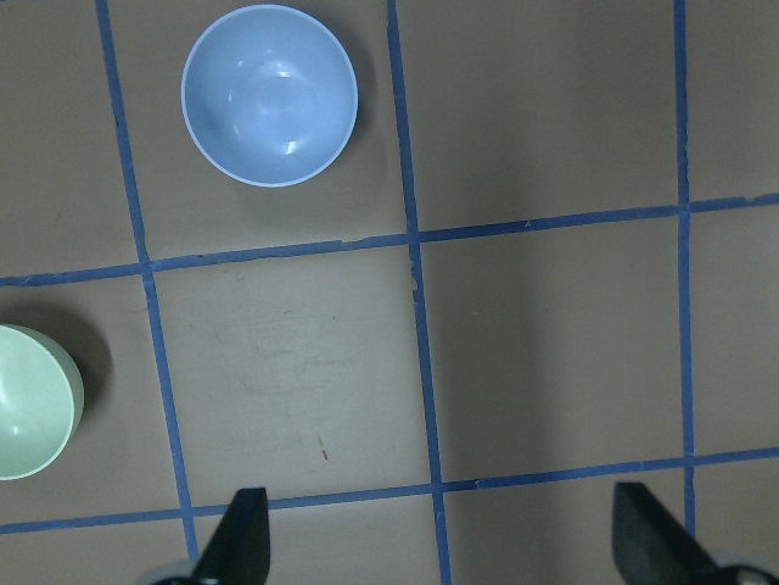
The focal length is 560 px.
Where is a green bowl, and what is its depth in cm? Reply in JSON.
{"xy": [41, 386], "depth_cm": 52.0}
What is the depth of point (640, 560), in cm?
12.8
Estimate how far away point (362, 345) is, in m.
0.520
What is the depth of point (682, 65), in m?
0.483
